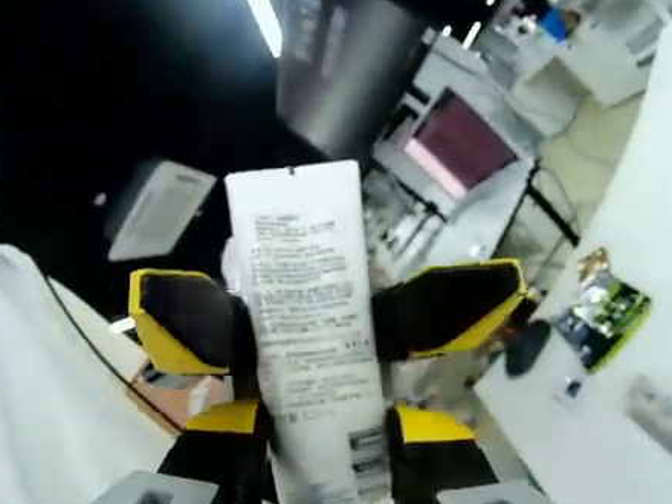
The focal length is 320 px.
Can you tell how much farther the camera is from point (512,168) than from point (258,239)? approximately 0.502 metres
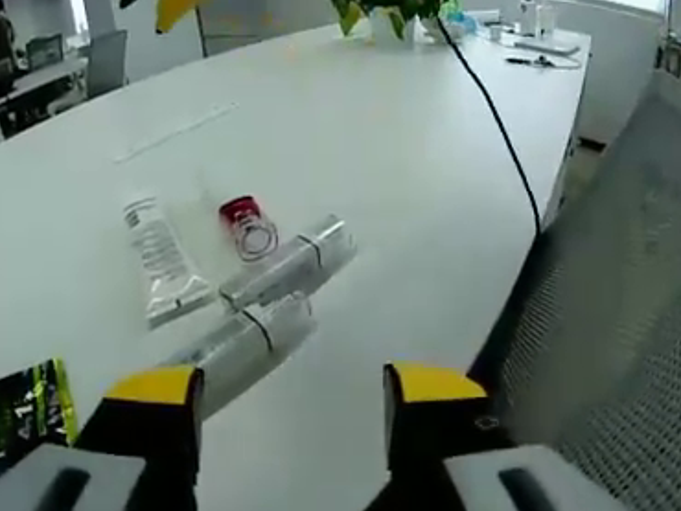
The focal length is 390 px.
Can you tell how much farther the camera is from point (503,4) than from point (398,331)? approximately 1.543 metres
